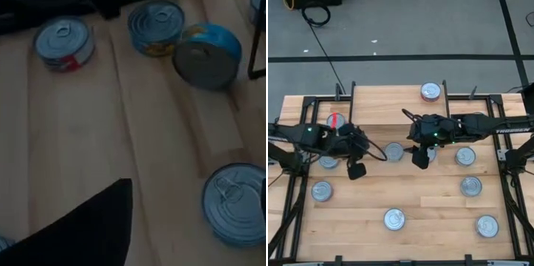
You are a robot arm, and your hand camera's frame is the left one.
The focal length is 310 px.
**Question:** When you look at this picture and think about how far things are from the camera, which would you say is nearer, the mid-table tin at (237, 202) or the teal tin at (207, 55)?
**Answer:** The mid-table tin

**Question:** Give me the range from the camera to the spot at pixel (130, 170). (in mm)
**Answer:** 384 mm

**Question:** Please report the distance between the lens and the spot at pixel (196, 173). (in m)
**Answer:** 0.365 m

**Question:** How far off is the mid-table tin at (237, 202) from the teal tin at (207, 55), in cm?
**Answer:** 18.2 cm

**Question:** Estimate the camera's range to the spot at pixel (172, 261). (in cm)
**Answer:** 32.3 cm

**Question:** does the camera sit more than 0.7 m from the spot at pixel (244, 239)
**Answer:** No

